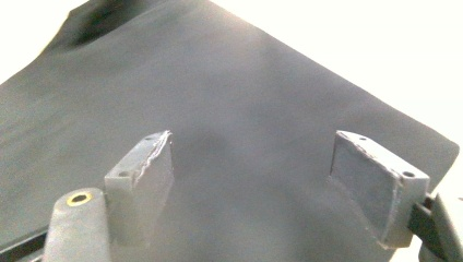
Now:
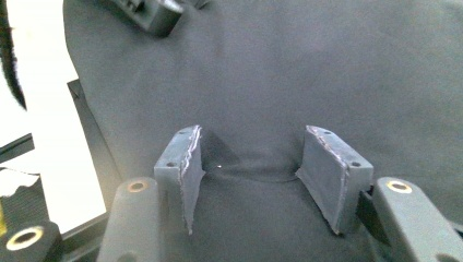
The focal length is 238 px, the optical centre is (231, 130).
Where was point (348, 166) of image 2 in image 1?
moved
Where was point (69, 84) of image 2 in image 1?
out of view
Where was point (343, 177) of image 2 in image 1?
moved
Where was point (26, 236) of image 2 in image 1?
out of view
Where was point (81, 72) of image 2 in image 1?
out of view
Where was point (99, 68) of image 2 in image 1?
out of view
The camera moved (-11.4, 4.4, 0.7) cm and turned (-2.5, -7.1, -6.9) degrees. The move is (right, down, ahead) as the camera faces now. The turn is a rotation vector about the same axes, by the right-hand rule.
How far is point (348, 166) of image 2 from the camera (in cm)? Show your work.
Same point in image 1: it moved, so can't triangulate
Estimated depth: about 7.3 cm
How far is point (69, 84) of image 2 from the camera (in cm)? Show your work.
Same point in image 1: out of view, so can't triangulate
Estimated depth: about 18.8 cm
